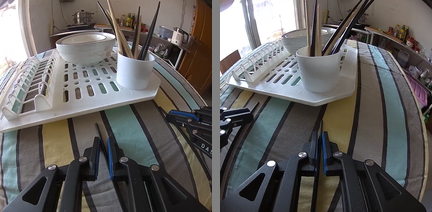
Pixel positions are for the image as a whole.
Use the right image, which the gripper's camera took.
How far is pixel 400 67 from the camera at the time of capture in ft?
0.92

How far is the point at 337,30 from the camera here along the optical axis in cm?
13.9

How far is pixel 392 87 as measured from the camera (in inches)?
7.81

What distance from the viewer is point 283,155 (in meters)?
0.11

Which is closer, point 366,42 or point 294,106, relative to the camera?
point 294,106

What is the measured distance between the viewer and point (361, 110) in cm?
15.7

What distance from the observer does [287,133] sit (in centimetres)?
12.9

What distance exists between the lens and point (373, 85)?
0.20m

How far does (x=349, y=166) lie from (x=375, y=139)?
0.08 metres

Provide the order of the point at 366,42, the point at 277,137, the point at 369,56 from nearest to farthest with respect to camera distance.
the point at 277,137
the point at 369,56
the point at 366,42

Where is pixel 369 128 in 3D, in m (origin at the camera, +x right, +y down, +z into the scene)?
(0.065, 0.032, 0.137)

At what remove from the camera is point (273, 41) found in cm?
45.5

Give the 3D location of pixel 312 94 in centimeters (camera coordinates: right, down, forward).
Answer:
(-2.1, -1.8, 15.5)

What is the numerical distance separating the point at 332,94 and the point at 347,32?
0.10 meters

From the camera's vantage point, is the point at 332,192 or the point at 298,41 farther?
the point at 298,41

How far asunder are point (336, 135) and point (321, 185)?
0.07m

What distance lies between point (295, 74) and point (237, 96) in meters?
0.16
